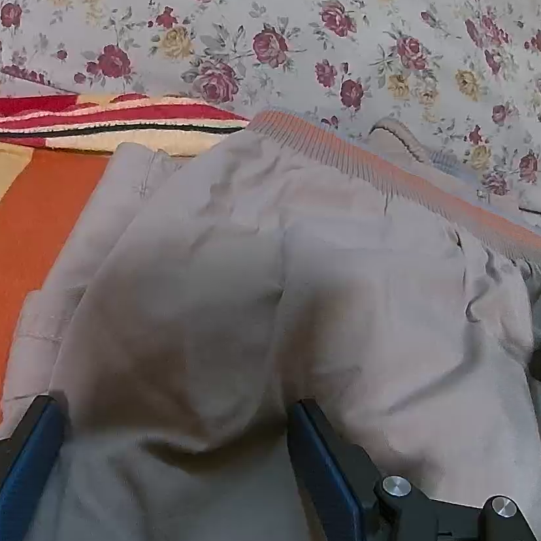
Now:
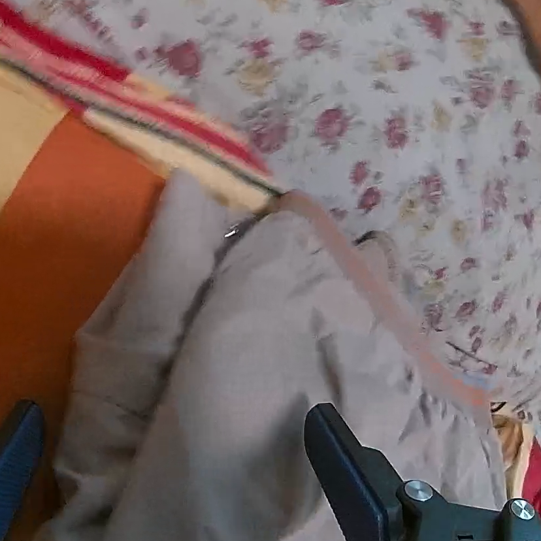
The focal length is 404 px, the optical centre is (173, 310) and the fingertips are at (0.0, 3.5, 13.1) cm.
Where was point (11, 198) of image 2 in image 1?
out of view
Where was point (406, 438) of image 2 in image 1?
[473, 306]
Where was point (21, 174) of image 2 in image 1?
out of view
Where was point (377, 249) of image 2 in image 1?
[390, 137]
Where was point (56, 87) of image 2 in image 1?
[17, 134]
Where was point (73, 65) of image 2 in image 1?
[27, 113]
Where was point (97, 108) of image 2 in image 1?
[55, 134]
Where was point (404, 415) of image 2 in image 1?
[468, 285]
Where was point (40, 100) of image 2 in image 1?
[9, 149]
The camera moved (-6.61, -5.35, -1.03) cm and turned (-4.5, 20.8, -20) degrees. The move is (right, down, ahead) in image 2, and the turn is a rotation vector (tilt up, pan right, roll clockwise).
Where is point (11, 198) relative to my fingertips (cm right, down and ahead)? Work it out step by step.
Match in image 1: out of view, so can't triangulate
Depth: about 15.6 cm
Right of the camera: about -6.9 cm
Down from the camera: about -4.8 cm
Offset = (right, down, depth) - fingertips = (-6.9, -4.8, 15.6) - (0.0, 3.5, 13.1) = (-6.9, -8.3, 2.5) cm
Between the fingers? no
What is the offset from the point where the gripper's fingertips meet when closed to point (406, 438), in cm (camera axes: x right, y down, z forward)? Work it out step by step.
Match in image 1: (473, 306)
Lens distortion: noticeable, but triangulation still works here
With the camera's turn undone = (473, 306) rotated by (4.5, -20.8, 20) degrees = (281, 341)
Shift in x = 281 - 406 = -125 px
Pixels from centre = 281 - 173 = 108 px
Depth = (focal length * move right - pixels from centre * move ahead) / shift = (404 * (-6.61) - 108 * (-1.03)) / (-125) = (-2670.44 - (-111.24)) / (-125) = -2559.2 / (-125) = 20.5 cm
Right of the camera: about 14.0 cm
Down from the camera: about 7.6 cm
Offset = (right, down, depth) - fingertips = (14.0, 7.6, 20.5) - (0.0, 3.5, 13.1) = (14.0, 4.1, 7.4) cm
Between the fingers? no
